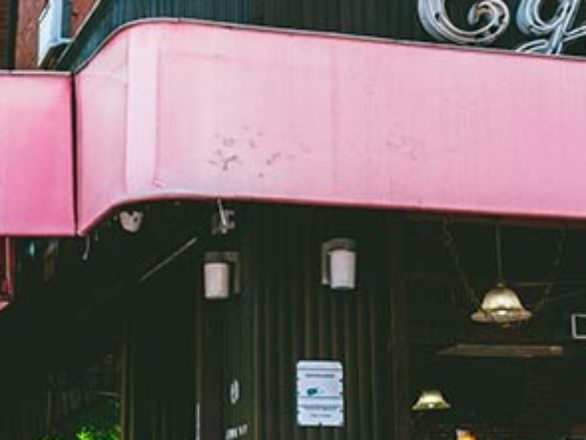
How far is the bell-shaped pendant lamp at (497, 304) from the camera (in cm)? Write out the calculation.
Edge pixels: (470, 315), (532, 315)
Physical size ≈ 32.8 cm
Size in the image = 532 - 470 = 62 px
Focal length ≈ 1570 px
Depth = focal length · physical size / size in the image = 1570 · 32.8 / 62 = 830.6 cm
